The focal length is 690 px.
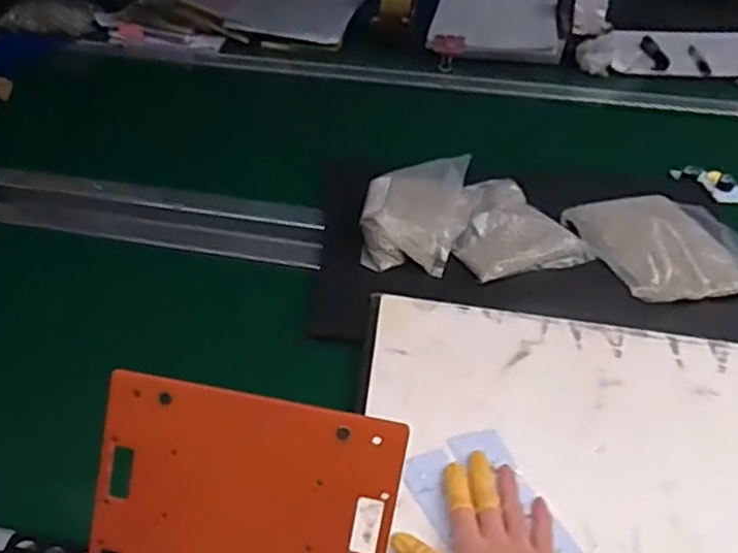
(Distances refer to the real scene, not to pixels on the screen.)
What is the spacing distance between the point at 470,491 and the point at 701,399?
0.835ft

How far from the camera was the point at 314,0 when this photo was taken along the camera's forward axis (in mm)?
1348

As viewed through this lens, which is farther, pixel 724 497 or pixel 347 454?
pixel 724 497

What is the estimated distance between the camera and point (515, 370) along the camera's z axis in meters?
0.692

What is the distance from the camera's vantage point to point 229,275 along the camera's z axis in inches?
26.13

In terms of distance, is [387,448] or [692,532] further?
[692,532]

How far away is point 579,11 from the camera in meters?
1.368

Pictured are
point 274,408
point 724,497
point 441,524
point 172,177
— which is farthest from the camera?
point 172,177

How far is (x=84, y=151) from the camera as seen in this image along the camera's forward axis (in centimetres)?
106.2

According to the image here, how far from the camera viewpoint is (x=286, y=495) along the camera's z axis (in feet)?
1.148

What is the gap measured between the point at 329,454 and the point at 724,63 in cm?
123.8

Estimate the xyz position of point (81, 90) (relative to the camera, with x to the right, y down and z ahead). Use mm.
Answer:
(-463, -294, 1078)

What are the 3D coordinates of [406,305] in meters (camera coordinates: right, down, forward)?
(0.033, 0.035, 0.744)

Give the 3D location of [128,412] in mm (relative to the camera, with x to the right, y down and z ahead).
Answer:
(-130, 73, 349)

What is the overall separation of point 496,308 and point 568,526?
0.832ft

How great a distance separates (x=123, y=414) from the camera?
1.145ft

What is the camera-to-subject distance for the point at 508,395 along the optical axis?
66.7cm

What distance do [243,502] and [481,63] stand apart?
3.503ft

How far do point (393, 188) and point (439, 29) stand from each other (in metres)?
0.567

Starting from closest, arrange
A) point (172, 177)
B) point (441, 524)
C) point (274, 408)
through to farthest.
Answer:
point (274, 408) → point (441, 524) → point (172, 177)

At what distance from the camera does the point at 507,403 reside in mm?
660

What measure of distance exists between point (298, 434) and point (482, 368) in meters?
0.370

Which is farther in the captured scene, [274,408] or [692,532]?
[692,532]
